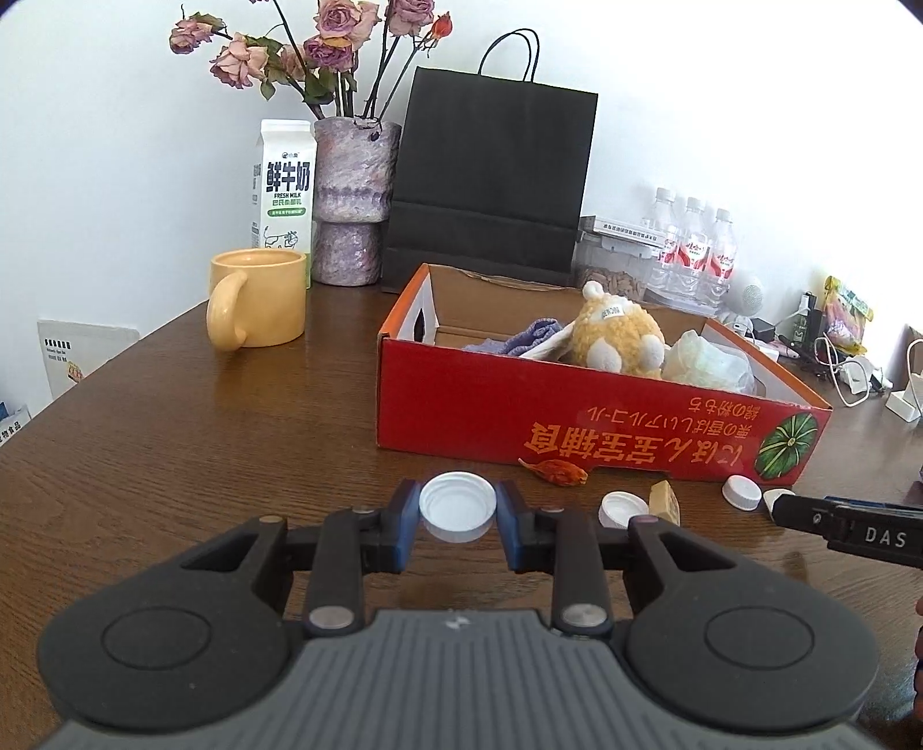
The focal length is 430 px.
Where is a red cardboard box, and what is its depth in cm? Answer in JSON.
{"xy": [577, 416], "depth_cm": 23.3}
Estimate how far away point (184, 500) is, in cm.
18.3
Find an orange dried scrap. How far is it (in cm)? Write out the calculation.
Position in the image: (557, 472)
Endpoints: (519, 459), (586, 481)
Span in pixels = √((586 - 519)² + (481 - 459)²) = 71 px
True span ≈ 4.2 cm
Distance = focal length × true span / span in pixels = 430 × 4.2 / 71 = 25.4 cm
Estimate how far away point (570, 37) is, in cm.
50.8
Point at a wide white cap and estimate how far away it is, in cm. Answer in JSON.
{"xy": [457, 506], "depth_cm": 13.7}
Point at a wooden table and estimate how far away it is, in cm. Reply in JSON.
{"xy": [173, 439], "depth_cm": 22.4}
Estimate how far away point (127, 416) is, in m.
0.232
